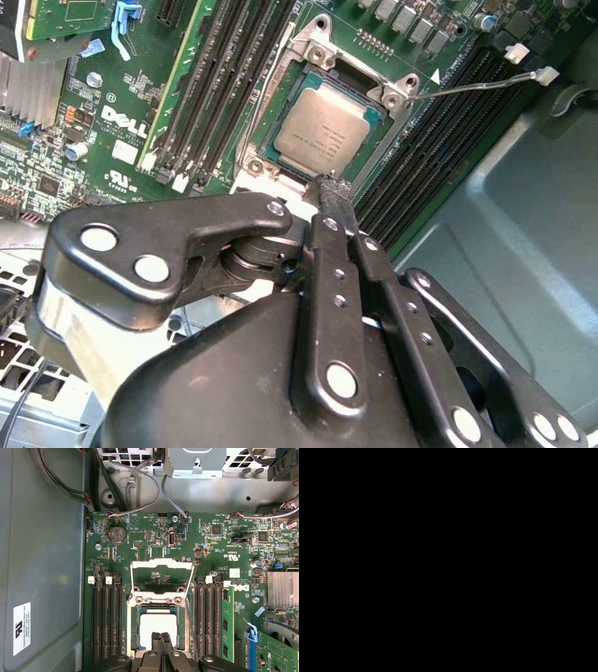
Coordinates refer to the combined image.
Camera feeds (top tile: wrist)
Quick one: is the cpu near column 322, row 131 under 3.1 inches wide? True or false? true
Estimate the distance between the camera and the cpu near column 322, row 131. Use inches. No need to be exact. approx. 8 inches
